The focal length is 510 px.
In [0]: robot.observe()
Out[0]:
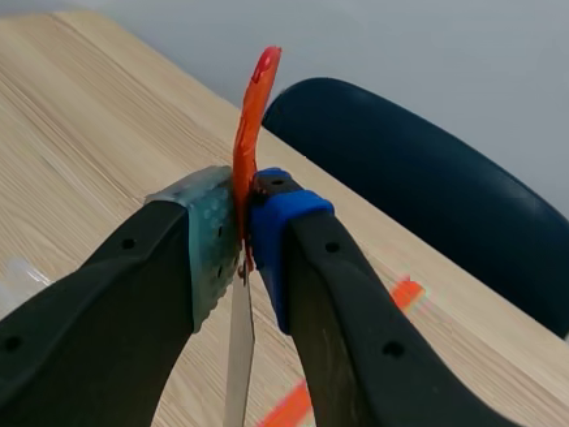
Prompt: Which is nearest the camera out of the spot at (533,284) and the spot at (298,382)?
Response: spot at (298,382)

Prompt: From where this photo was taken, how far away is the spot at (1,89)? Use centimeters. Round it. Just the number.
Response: 58

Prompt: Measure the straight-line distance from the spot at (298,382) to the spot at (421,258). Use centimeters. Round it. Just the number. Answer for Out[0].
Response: 21

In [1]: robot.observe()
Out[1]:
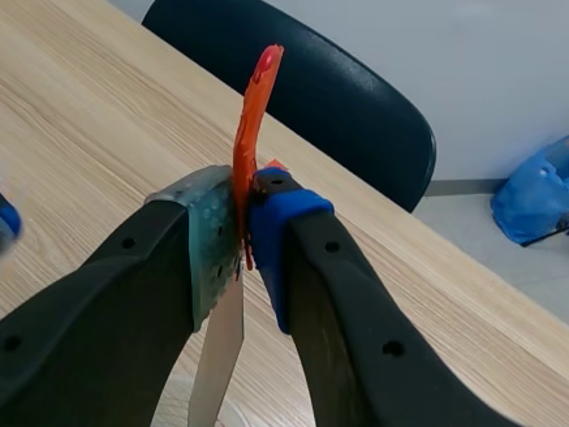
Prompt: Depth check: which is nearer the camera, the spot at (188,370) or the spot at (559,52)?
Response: spot at (188,370)

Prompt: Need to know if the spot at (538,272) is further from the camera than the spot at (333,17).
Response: Yep

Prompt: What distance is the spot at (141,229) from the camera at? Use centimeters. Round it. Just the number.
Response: 9

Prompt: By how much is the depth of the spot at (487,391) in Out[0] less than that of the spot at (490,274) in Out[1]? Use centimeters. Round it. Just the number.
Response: 12

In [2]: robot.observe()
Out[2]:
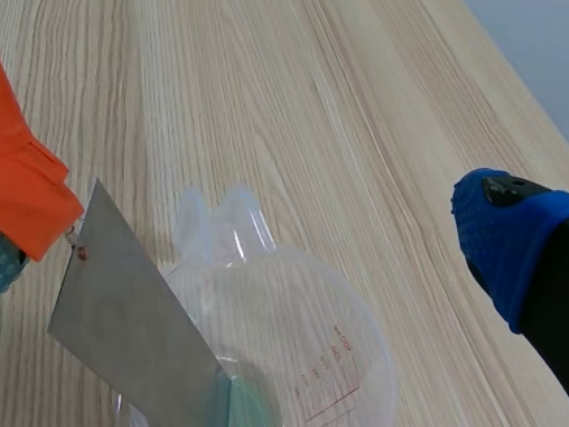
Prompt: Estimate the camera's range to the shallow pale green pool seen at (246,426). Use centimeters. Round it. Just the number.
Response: 24

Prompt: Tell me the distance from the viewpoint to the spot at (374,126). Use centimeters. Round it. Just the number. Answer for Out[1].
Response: 61

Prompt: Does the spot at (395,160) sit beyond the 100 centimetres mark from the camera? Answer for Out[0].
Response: Nope

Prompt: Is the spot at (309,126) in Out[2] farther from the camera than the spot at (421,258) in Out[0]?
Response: Nope

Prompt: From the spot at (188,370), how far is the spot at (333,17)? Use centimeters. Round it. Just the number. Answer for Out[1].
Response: 91

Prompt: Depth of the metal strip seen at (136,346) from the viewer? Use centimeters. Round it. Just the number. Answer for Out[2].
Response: 15

